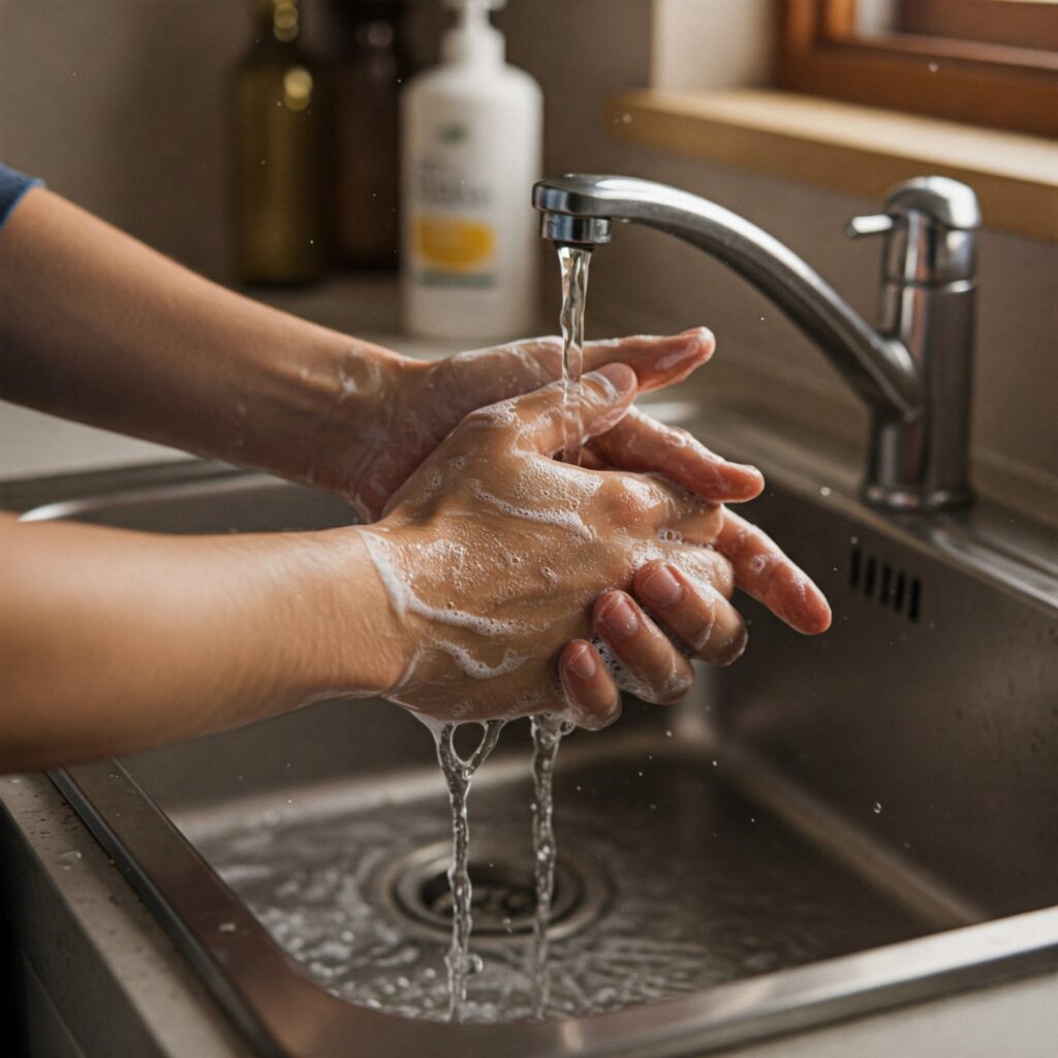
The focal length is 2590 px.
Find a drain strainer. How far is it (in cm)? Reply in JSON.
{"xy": [493, 891], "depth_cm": 112.1}
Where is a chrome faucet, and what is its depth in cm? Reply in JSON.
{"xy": [864, 355], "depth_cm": 111.9}
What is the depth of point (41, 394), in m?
1.090
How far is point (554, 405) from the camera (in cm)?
100.9
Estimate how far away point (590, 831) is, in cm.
116.3
